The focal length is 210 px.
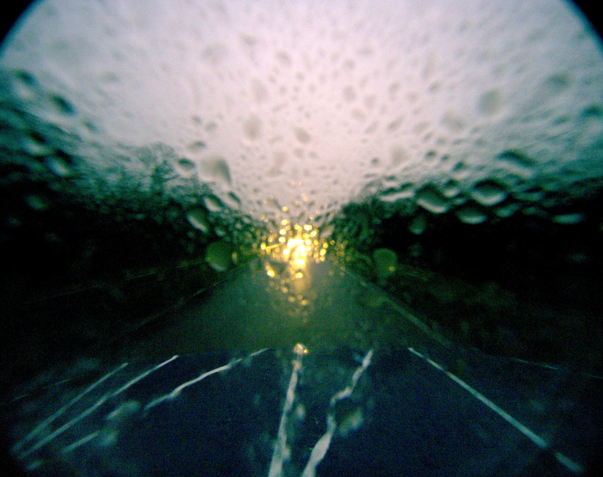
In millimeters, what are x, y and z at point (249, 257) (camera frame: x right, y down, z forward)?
(-4449, 1381, 17625)

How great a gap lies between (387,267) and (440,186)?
23.3ft

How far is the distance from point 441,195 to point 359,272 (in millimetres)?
8569

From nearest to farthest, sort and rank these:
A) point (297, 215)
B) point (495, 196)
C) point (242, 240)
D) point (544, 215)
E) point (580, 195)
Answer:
point (297, 215)
point (580, 195)
point (544, 215)
point (495, 196)
point (242, 240)

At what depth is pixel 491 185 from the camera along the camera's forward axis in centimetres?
985

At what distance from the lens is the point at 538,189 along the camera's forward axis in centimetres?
748

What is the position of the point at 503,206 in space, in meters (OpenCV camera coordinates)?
(8.96, -1.51, 9.46)

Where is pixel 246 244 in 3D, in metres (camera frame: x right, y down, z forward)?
(-13.26, 0.96, 50.36)

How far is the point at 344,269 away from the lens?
10910 millimetres

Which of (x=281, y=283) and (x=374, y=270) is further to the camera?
(x=374, y=270)

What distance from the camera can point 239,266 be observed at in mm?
12649

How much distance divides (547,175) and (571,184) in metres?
2.18

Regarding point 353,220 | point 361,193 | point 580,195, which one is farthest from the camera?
point 353,220

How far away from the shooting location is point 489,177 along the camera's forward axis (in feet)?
33.4

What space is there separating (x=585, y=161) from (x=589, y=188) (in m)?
0.87

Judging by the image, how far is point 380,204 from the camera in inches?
1054

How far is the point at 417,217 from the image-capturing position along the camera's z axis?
1487 cm

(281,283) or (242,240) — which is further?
(242,240)

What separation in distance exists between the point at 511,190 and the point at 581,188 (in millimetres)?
2295

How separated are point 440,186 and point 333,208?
52.9 m

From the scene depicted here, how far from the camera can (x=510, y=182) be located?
9.59 meters

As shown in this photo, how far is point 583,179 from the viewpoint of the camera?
6.27m

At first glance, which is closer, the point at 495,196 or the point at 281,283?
the point at 281,283
